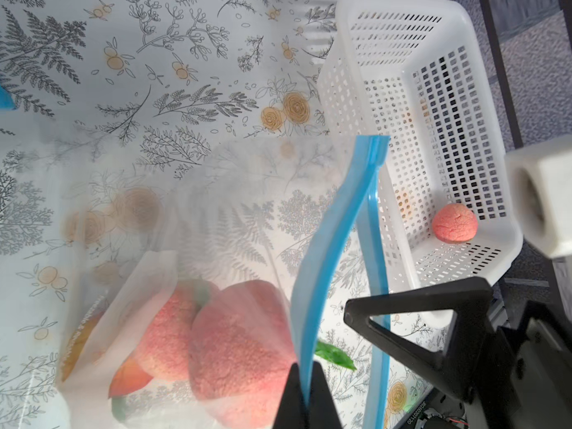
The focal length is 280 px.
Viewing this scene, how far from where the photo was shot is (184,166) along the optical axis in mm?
288

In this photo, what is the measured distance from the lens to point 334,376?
0.34 meters

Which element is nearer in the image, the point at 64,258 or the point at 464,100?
the point at 64,258

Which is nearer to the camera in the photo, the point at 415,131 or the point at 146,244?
the point at 146,244

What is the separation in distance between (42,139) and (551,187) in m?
0.32

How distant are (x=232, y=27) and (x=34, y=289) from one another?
1.003 feet

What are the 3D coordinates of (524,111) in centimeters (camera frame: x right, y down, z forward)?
(39.0, -15.8, 43.4)

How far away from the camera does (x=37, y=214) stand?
23.3 cm

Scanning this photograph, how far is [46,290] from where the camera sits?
23.1cm

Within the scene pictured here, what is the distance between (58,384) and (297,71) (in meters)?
0.38

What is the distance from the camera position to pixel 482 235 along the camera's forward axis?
430 mm

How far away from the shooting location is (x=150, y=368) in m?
0.20

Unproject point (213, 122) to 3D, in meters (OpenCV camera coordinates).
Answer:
(-0.076, -0.092, 0.305)

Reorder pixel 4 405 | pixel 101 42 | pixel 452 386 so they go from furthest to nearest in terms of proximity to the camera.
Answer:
1. pixel 101 42
2. pixel 4 405
3. pixel 452 386

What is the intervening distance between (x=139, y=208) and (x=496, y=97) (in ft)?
1.86

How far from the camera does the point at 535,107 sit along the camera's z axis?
1.379ft

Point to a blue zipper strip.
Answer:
[324, 248]

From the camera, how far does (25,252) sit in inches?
8.97
